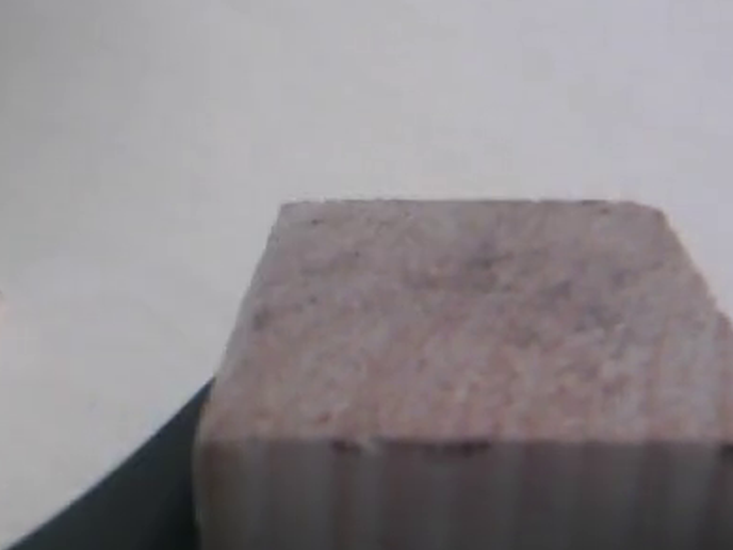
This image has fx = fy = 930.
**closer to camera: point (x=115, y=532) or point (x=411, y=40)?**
Point (x=115, y=532) is nearer the lens.

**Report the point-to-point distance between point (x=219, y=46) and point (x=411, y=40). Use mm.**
My estimate is 40 mm.

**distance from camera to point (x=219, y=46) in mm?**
I'd estimate 193 mm.

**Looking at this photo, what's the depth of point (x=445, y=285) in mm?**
About 93 mm.

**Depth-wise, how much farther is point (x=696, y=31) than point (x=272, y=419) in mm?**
Just about 111 mm.

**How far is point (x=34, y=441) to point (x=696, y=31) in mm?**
Approximately 171 mm.

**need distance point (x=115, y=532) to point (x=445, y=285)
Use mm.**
Looks like 36 mm.

